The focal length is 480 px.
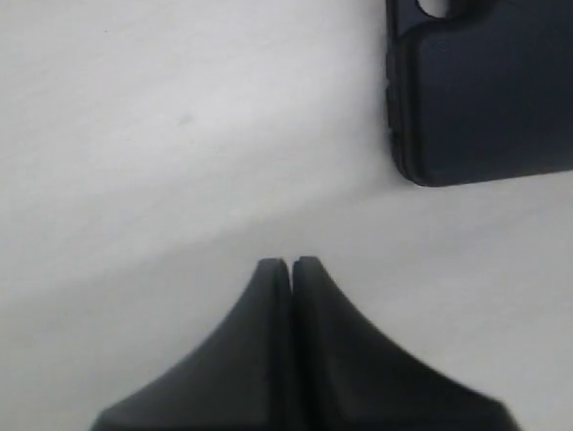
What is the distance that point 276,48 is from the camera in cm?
28.6

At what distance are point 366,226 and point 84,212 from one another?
181mm

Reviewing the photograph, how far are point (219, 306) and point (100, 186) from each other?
109 millimetres

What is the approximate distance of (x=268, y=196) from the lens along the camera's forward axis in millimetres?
304

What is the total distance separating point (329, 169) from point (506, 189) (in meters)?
0.112

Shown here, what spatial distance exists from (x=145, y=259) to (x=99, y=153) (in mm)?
73

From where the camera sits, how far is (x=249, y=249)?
0.311 metres

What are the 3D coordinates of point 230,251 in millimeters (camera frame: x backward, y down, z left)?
(-311, 23, 36)

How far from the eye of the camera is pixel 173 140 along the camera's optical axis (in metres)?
0.299

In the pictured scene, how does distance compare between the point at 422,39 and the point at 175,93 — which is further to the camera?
the point at 175,93

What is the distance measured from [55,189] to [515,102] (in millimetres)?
273

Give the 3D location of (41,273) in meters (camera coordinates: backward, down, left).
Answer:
(-0.318, 0.038, 0.160)

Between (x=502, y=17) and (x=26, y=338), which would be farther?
(x=26, y=338)

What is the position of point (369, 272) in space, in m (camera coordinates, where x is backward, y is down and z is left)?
(-0.312, 0.037, -0.054)

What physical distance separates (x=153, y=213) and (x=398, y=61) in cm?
17.5

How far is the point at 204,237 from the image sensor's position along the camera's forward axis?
0.310 meters

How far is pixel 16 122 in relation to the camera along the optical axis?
300mm

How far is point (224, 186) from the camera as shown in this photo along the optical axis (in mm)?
303

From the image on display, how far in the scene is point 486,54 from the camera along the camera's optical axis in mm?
232

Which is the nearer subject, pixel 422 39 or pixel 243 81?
pixel 422 39

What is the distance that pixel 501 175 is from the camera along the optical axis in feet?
0.816
